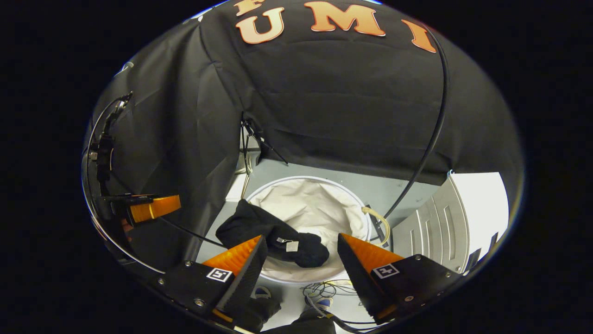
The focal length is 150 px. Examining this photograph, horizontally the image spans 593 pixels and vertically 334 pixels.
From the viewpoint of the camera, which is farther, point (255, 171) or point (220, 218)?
point (255, 171)

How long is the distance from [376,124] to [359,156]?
0.352 meters

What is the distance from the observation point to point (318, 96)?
0.782 meters

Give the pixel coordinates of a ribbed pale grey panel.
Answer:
(438, 222)

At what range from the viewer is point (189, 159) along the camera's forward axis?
88.2 cm

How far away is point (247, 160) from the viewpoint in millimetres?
1319

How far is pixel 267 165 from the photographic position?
1.389 meters

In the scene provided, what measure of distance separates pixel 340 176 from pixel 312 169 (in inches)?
10.18

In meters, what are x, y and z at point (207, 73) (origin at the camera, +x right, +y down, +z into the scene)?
(-0.621, -0.757, 0.670)

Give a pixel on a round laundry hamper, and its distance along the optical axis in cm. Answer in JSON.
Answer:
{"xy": [308, 181], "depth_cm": 53.3}

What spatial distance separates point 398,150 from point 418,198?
0.461m

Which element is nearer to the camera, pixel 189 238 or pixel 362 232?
pixel 362 232

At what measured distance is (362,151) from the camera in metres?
1.034

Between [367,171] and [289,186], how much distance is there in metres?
0.863

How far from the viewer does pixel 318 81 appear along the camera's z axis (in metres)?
0.698

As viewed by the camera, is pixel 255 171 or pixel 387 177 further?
pixel 255 171

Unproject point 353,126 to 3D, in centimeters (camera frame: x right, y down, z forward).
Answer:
(36.9, -32.7, 88.5)

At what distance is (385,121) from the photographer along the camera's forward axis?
752 millimetres

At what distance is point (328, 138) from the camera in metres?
1.047
